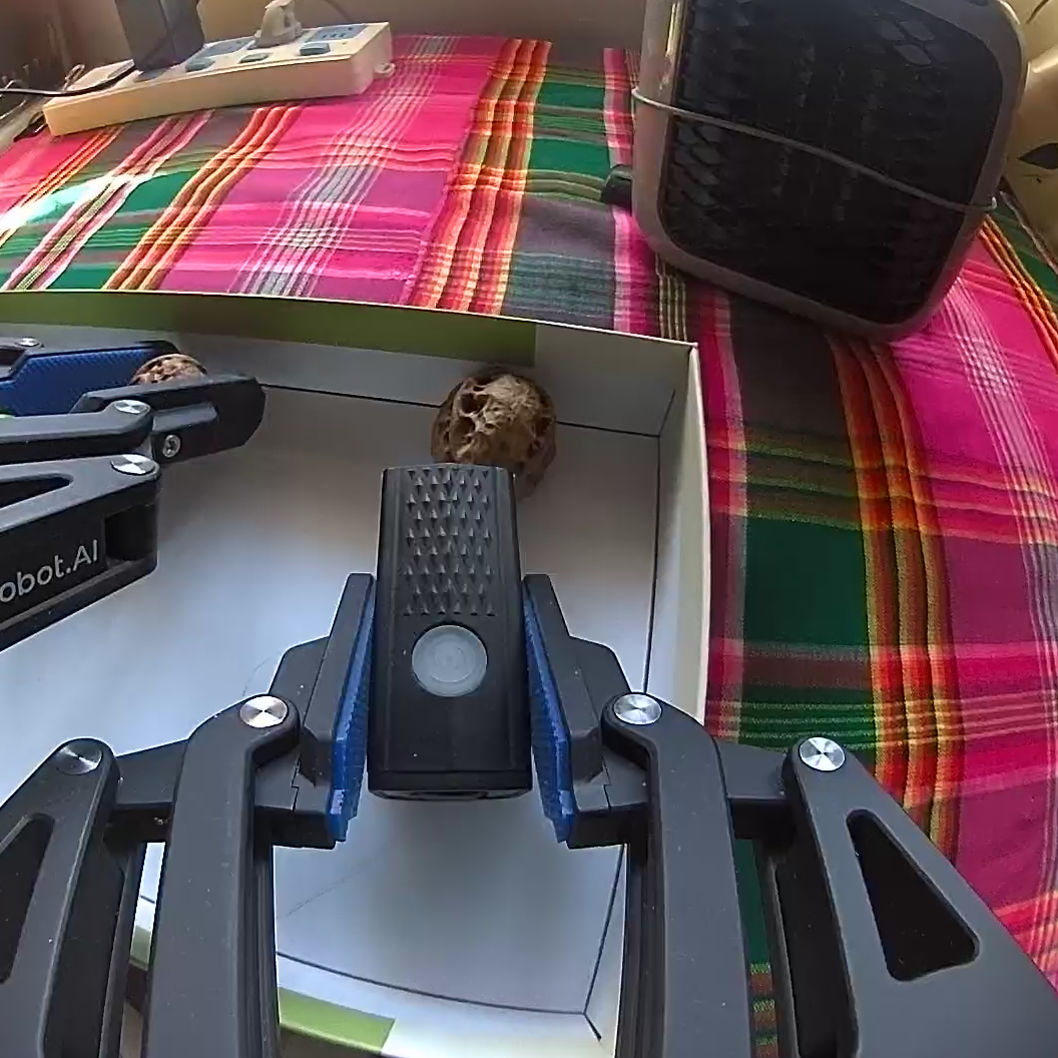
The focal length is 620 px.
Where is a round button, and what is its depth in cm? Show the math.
Location: (448, 654)
Opposite edges: (412, 660), (487, 660)
Apparent span = 487 - 412 = 75 px
Physical span ≈ 1.3 cm
Distance from the camera = focal length × physical span / apparent span = 620 × 1.3 / 75 = 10.7 cm
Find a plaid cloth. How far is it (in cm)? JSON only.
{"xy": [955, 564], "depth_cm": 12.9}
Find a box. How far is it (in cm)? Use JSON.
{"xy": [448, 935], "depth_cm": 9.3}
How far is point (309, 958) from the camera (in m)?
0.090
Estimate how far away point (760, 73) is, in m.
0.129
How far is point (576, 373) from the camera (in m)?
0.147
